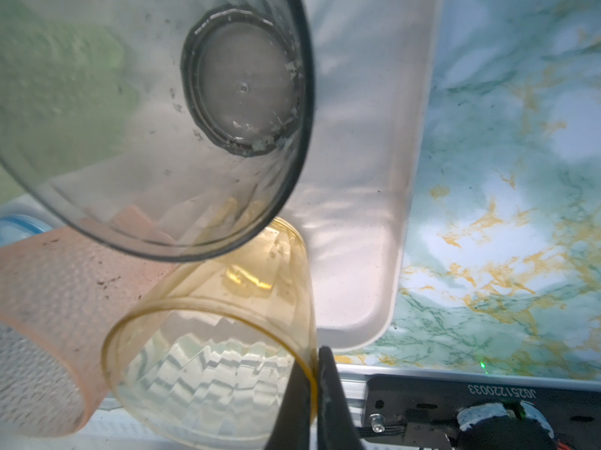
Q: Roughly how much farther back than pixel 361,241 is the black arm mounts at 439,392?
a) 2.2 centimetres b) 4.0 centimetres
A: b
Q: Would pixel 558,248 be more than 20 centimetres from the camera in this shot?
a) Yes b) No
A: b
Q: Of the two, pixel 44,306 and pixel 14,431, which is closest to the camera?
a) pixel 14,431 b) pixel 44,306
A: b
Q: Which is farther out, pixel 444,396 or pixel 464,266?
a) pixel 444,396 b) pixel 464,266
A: a
